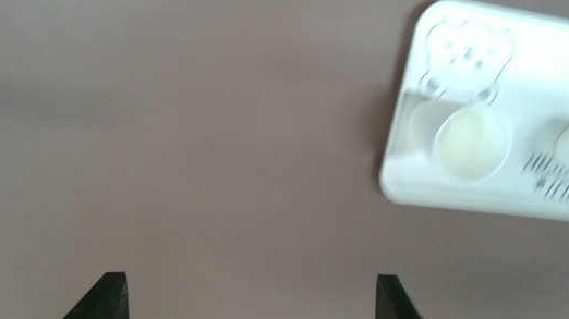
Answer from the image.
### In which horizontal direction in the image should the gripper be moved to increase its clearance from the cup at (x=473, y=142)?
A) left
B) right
A

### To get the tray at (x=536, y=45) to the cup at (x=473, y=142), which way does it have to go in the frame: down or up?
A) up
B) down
B

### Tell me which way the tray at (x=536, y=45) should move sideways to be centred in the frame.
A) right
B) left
B

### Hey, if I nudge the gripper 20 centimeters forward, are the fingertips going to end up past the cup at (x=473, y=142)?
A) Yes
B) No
B

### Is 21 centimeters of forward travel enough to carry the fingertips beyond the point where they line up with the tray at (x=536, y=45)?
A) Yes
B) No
B

